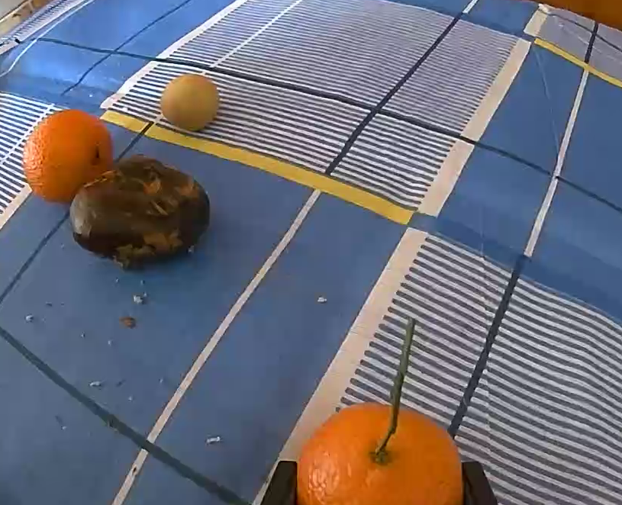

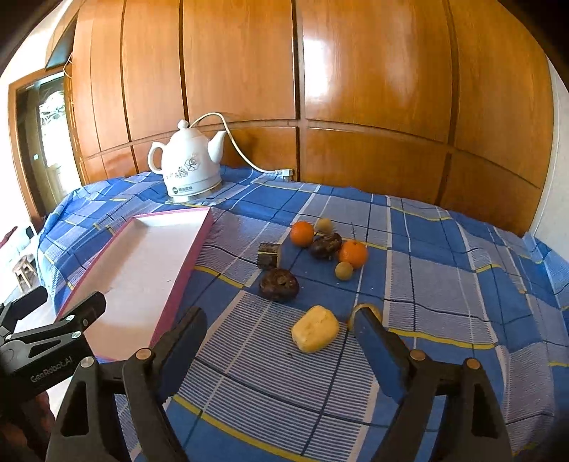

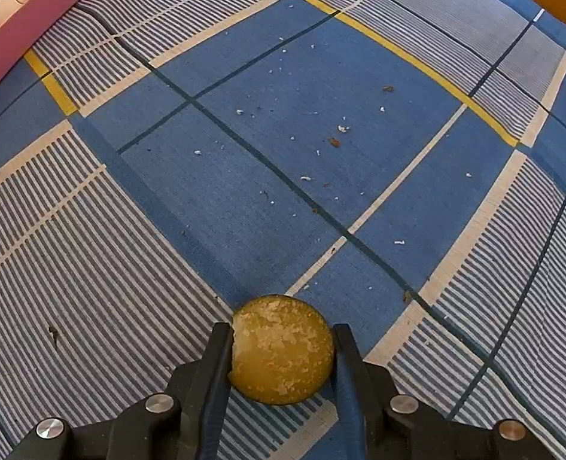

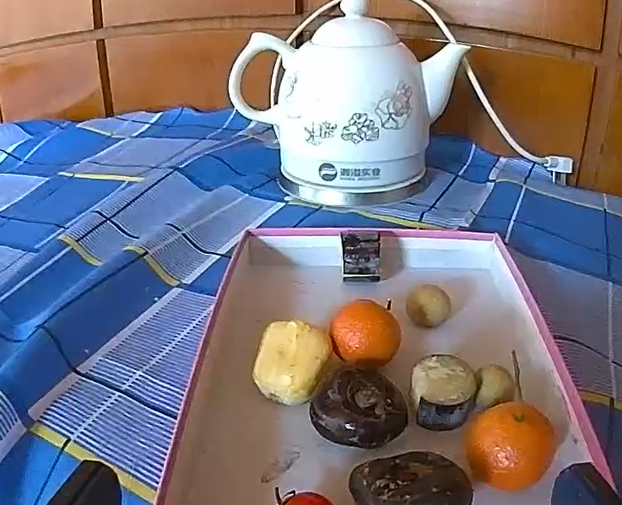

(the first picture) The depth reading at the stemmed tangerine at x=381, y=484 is 8.5 centimetres.
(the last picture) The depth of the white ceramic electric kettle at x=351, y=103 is 44.6 centimetres.
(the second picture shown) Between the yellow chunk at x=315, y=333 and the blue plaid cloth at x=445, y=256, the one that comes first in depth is the yellow chunk.
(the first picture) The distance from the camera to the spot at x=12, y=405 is 13.5 centimetres.
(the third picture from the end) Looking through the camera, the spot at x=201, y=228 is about 32.5 centimetres away.
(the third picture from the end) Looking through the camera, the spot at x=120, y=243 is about 33.6 centimetres away.
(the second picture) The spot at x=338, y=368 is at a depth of 17.9 centimetres.
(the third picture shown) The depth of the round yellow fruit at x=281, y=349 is 9.8 centimetres.
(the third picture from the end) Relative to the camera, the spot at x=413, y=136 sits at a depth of 39.7 centimetres.
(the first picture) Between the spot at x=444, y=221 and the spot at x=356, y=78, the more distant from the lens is the spot at x=356, y=78.
